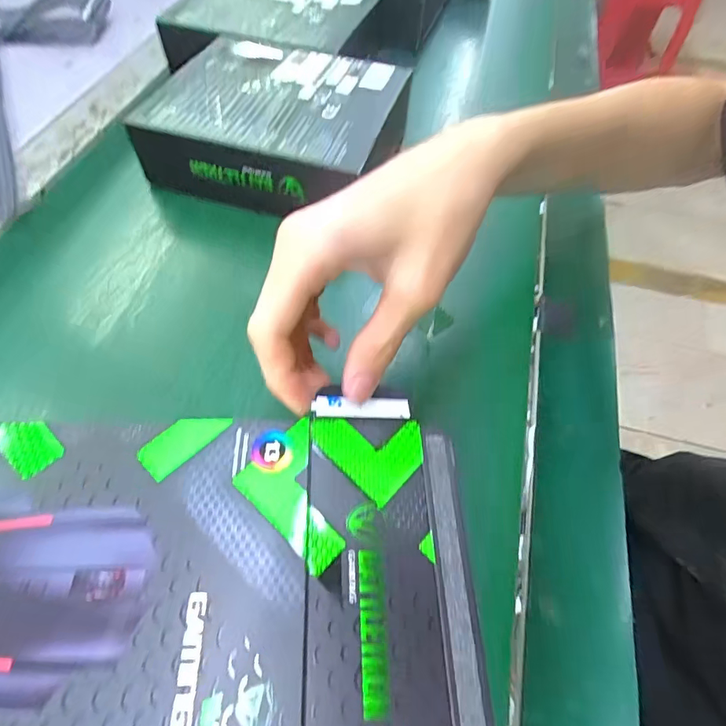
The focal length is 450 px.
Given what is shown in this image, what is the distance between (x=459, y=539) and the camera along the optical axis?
0.190 metres

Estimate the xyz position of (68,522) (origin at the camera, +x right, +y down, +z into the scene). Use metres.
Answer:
(-0.116, 0.063, 0.177)

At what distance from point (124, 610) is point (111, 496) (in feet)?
0.144

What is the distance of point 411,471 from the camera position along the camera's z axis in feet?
0.671

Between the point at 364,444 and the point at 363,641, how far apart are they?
0.078 m

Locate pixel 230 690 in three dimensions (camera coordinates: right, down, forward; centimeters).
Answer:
(-4.5, 11.1, 15.2)

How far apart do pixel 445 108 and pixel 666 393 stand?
0.919 m

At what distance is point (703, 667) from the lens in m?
0.290

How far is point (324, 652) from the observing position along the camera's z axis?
16.1 centimetres

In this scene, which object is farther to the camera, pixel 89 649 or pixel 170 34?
pixel 170 34

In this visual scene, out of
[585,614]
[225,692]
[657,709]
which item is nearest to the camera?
[225,692]

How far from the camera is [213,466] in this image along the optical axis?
0.192 metres

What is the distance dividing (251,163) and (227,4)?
9.60 inches

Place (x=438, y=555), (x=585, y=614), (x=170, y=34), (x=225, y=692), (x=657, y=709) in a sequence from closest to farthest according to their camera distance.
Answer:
(x=225, y=692)
(x=438, y=555)
(x=585, y=614)
(x=657, y=709)
(x=170, y=34)

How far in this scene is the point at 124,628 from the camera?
0.159m

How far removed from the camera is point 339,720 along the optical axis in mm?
152

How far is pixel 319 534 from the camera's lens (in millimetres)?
184

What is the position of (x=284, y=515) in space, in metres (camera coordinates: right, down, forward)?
(-0.033, 0.063, 0.185)

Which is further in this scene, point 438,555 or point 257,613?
point 438,555

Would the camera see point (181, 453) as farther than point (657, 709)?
No

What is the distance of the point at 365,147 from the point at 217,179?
168 millimetres

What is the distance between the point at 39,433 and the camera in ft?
0.645

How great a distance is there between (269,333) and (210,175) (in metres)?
0.217
